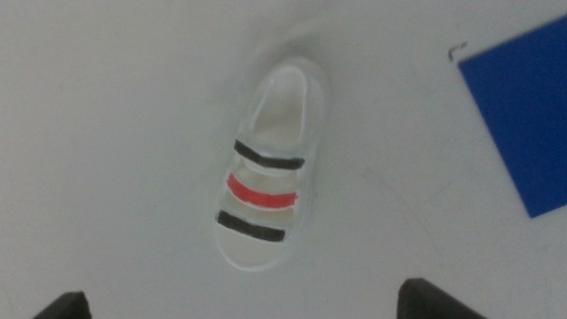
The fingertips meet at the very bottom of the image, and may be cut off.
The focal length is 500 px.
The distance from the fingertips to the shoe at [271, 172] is 15.0 centimeters.
